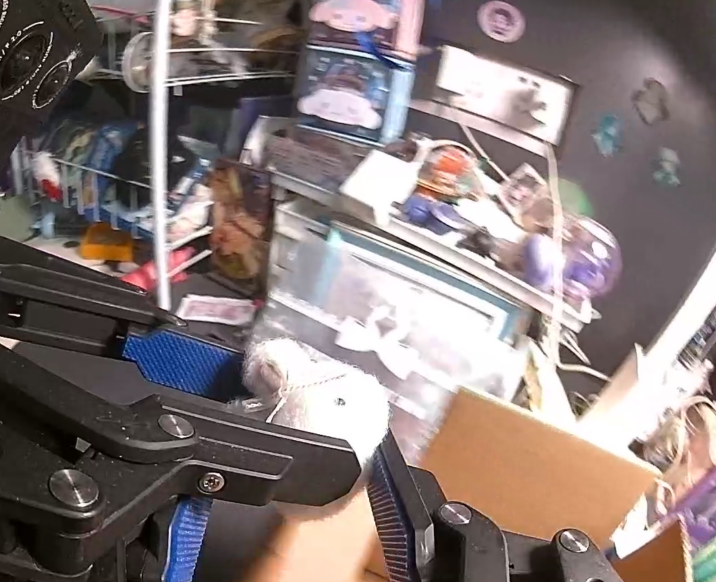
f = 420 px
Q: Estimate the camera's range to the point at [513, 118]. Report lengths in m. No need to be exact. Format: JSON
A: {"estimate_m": 0.45}
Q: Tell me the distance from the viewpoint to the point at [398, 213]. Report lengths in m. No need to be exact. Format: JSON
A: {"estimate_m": 0.37}
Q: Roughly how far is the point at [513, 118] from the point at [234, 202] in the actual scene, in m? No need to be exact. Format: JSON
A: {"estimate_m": 0.35}
